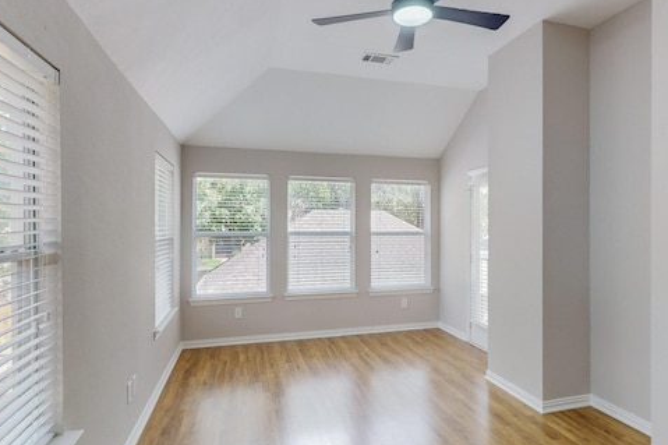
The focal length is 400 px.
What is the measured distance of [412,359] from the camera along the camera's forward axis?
424cm

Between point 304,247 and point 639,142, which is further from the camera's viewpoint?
point 304,247

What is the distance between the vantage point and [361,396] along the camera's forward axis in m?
3.35

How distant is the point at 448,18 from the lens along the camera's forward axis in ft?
7.67

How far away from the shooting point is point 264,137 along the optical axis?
4844mm

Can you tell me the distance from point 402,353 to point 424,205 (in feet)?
6.94

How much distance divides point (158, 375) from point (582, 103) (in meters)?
4.16

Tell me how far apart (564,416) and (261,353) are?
3.01m

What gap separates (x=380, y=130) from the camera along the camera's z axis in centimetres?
496

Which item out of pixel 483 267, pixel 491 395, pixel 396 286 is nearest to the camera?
pixel 491 395

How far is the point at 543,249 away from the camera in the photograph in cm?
298

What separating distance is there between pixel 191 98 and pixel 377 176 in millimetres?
2581

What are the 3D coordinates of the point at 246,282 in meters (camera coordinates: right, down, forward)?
(-1.07, 0.74, 5.02)

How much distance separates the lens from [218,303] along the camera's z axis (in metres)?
4.86

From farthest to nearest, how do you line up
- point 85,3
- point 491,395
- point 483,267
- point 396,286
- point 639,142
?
point 396,286, point 483,267, point 491,395, point 639,142, point 85,3

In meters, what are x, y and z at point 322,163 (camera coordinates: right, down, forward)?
(-0.13, -0.76, 5.19)

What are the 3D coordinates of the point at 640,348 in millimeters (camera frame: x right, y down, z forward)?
(2186, 893, 2701)

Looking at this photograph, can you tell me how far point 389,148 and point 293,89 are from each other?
1.54 m

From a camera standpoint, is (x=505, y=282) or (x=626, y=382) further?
(x=505, y=282)

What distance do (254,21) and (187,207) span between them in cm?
255

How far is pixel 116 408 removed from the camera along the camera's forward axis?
234 centimetres

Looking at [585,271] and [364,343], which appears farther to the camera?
[364,343]

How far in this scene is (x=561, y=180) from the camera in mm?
3019
